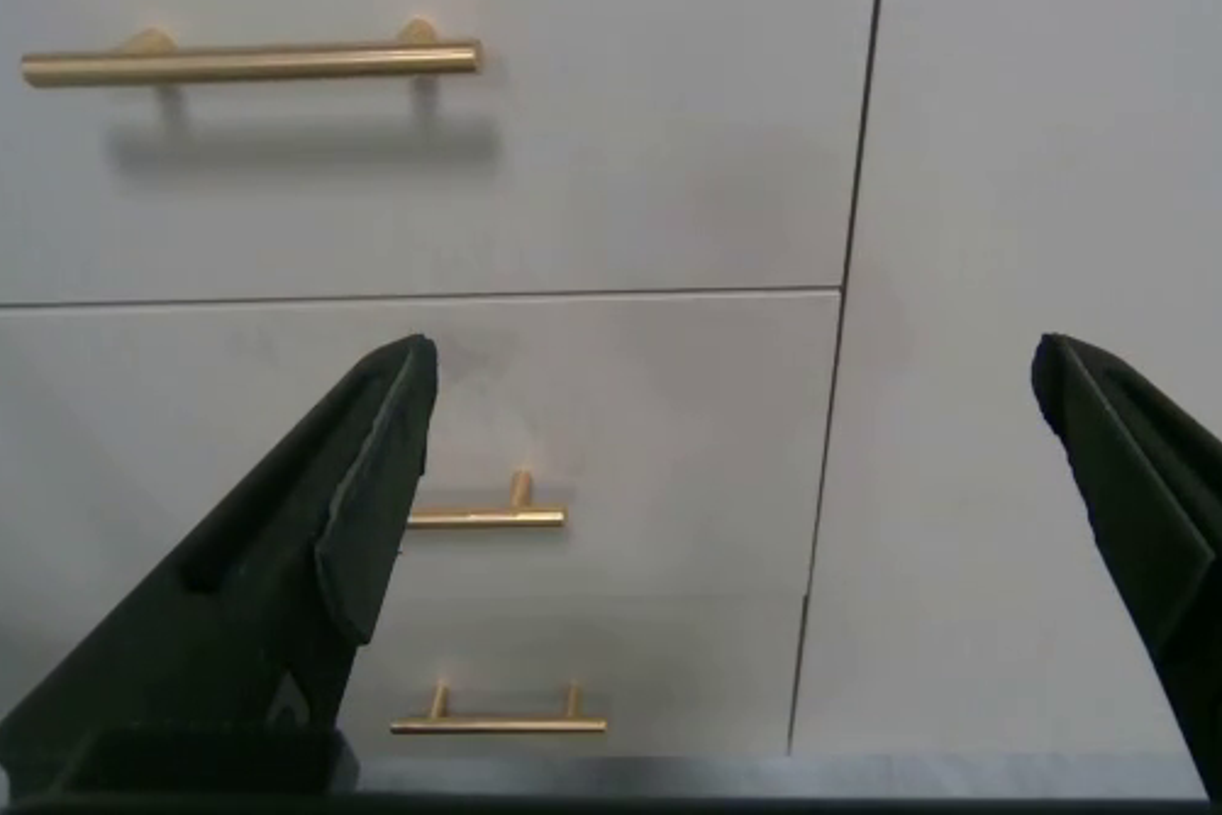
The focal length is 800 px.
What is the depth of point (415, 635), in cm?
56.7
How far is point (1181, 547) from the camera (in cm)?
8.9
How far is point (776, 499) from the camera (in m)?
0.465
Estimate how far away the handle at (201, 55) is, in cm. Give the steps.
True span ≈ 14.9 cm
Edge pixels: (22, 62), (478, 46)
Span in pixels = √((478 - 22)² + (62 - 46)²) = 456 px
Distance = focal length · true span / span in pixels = 800 · 14.9 / 456 = 26.1 cm
